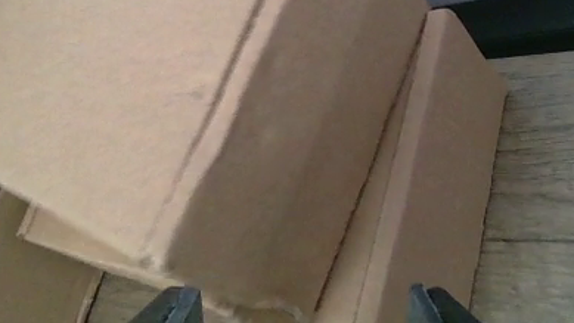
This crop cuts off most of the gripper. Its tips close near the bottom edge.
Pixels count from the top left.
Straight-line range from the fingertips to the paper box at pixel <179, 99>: 55 millimeters.
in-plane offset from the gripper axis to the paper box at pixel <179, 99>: 27 millimeters to the left, 21 millimeters up.
